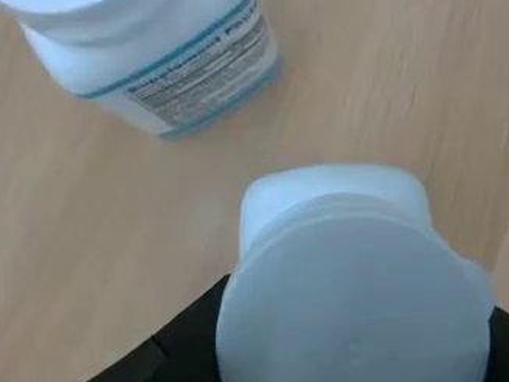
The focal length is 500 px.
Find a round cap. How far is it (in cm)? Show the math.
Pixel: (353, 328)
Opposite edges: (218, 343), (488, 343)
Size in pixels = 488 − 218 = 270 px
Actual size ≈ 4.0 cm
Depth = focal length × actual size / size in pixels = 500 × 4.0 / 270 = 7.4 cm
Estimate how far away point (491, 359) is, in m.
0.072
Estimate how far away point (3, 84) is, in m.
0.321
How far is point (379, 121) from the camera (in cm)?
29.3
